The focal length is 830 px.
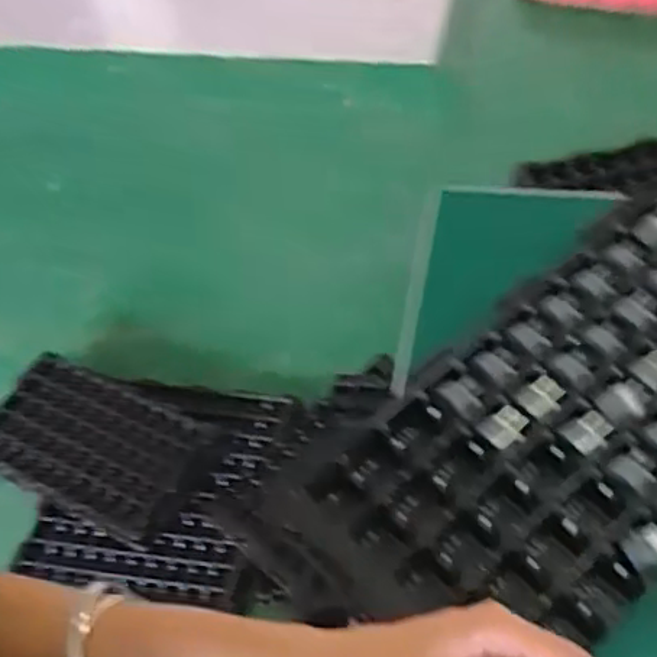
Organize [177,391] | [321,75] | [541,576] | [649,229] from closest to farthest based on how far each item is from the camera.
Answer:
[541,576]
[649,229]
[177,391]
[321,75]

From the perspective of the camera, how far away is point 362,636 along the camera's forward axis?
338mm

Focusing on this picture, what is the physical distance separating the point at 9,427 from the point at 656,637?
4.241 ft

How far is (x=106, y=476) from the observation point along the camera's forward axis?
1402 millimetres

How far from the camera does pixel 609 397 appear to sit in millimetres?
490

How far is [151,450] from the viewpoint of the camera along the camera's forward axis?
1420mm

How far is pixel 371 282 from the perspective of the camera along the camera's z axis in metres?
1.929

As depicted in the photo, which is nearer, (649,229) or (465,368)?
(465,368)

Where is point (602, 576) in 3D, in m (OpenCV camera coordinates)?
(0.149, 0.135, 0.425)

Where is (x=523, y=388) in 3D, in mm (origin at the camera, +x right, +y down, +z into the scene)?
(122, 37, 510)

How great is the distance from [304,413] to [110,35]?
1778 mm

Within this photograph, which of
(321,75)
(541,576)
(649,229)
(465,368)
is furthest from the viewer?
(321,75)

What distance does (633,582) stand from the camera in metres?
0.415

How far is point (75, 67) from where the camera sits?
2352mm

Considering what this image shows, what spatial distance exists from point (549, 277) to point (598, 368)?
0.077 m

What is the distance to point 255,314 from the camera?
2.027 metres

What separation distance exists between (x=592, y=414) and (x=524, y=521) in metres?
0.083

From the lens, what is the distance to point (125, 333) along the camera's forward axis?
1.862 meters

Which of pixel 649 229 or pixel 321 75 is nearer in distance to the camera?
pixel 649 229

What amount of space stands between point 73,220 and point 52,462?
2.364 feet

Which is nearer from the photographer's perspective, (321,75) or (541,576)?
(541,576)

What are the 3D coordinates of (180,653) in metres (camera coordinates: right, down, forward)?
(-0.066, 0.145, 0.368)

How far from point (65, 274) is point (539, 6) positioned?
4.200 feet
